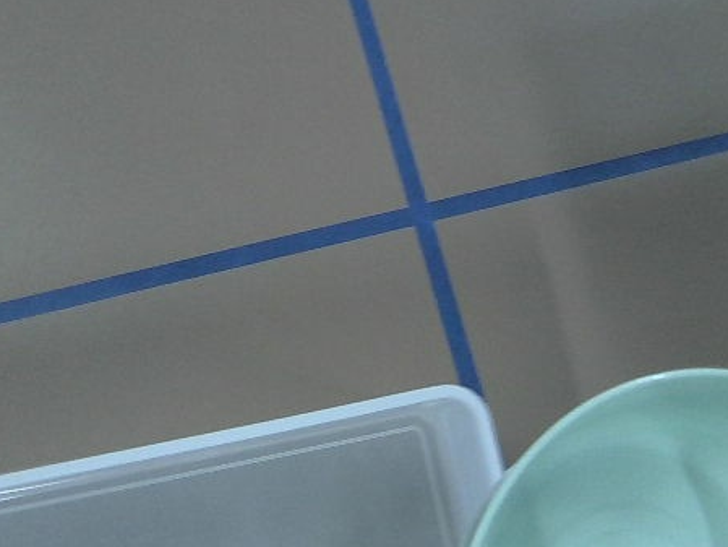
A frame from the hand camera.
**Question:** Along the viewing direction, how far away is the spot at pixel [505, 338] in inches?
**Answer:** 14.4 inches

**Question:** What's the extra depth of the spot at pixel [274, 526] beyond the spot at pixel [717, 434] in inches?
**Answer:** 5.7 inches

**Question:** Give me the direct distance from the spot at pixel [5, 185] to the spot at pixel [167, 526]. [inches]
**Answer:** 7.2 inches

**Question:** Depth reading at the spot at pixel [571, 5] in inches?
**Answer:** 15.6 inches

